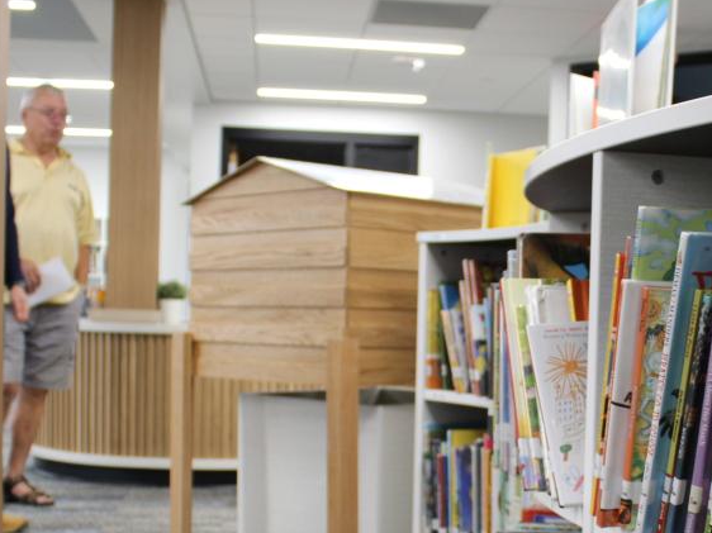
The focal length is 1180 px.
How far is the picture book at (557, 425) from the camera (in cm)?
134.4
